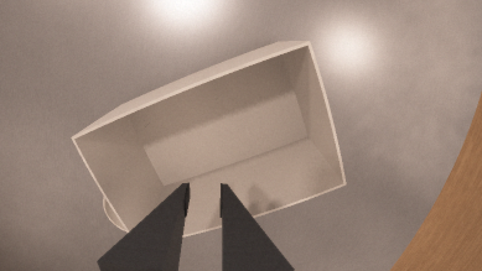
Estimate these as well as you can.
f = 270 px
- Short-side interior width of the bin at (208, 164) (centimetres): 12
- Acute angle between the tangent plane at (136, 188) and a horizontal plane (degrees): 90
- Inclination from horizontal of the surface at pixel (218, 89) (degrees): 0
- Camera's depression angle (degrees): 70
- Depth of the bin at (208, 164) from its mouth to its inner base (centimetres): 12
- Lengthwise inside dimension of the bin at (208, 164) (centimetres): 20
